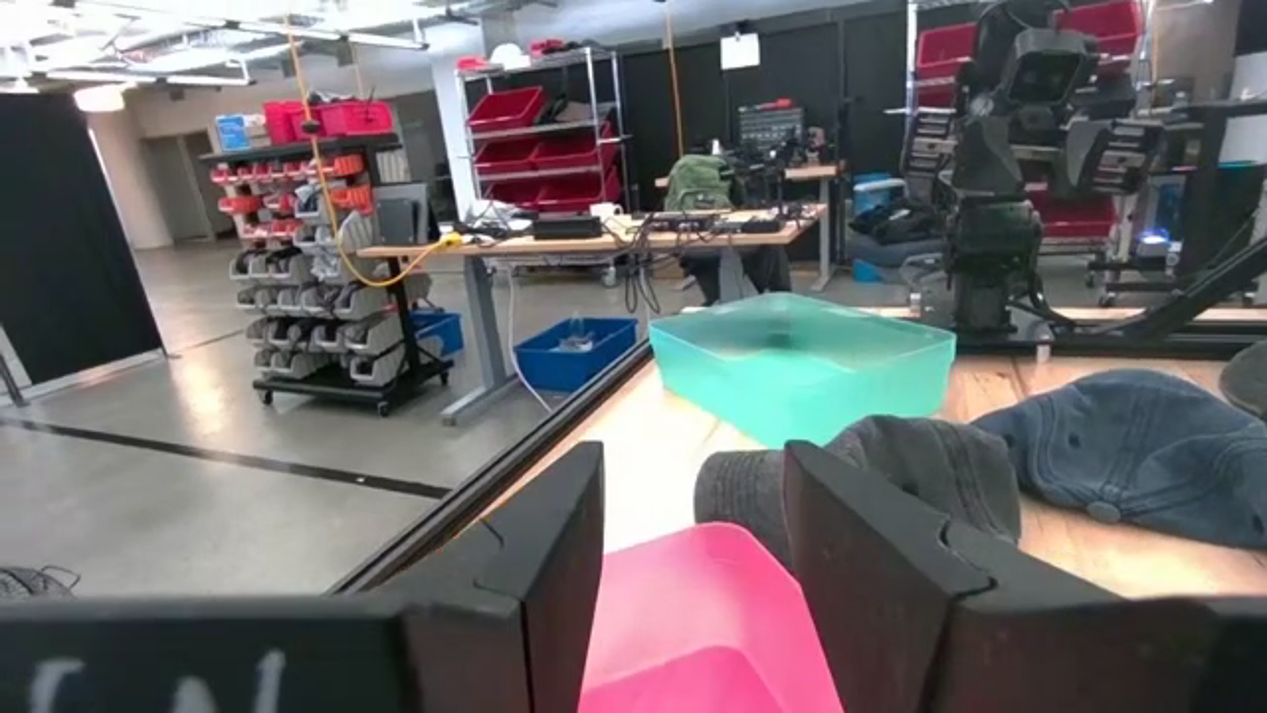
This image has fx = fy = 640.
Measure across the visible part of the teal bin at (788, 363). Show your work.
True size ≈ 28.0 cm
Opposite edges: (652, 339), (936, 408)
Size in the image = √((936 - 652)² + (408 - 339)²) = 292 px
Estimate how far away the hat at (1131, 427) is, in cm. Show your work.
True size ≈ 10.0 cm
Opposite edges: (1113, 521), (1142, 371)
Size in the image = √((1142 - 1113)² + (521 - 371)²) = 153 px
Depth = focal length × true size / size in the image = 640 × 10.0 / 153 = 41.8 cm
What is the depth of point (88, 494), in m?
2.597
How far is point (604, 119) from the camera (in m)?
4.539
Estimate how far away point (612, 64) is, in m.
4.457
